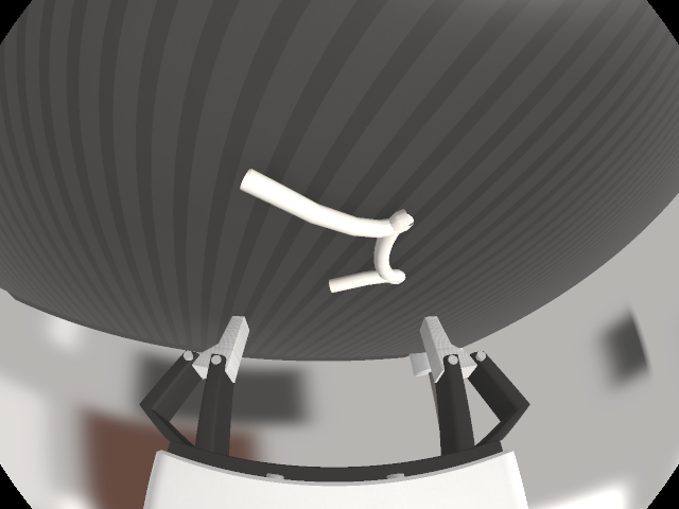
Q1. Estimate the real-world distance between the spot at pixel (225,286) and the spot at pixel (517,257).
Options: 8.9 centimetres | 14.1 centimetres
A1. 14.1 centimetres

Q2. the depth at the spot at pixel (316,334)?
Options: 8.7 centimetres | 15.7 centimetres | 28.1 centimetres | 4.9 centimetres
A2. 15.7 centimetres

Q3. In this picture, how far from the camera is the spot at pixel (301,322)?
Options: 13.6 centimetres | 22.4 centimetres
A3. 13.6 centimetres

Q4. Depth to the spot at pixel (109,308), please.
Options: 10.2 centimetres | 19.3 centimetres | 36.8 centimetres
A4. 10.2 centimetres

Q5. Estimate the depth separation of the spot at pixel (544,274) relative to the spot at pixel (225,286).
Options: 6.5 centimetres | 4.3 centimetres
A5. 4.3 centimetres

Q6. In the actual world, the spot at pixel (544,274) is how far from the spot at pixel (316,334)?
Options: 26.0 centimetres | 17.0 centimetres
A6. 17.0 centimetres

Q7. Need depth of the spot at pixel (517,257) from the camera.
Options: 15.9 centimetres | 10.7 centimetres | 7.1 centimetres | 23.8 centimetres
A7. 10.7 centimetres

